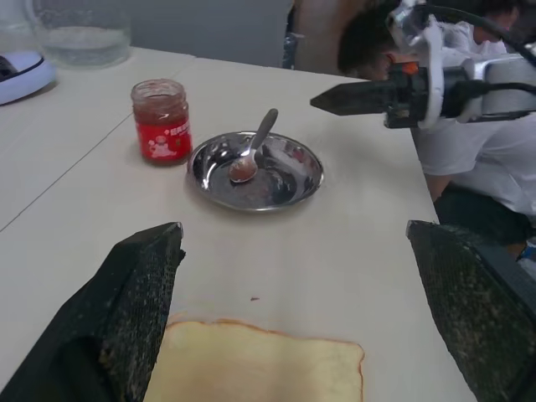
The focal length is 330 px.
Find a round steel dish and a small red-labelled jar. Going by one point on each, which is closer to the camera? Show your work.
Round steel dish: at (289, 176), depth ≈ 36.4 cm
Small red-labelled jar: at (159, 100), depth ≈ 32.8 cm
Comparison: 32.8 < 36.4
Closer to the camera: small red-labelled jar
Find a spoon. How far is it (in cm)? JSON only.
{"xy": [243, 169], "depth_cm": 35.9}
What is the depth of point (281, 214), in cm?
32.3
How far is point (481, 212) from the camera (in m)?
0.874
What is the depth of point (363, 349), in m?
0.225
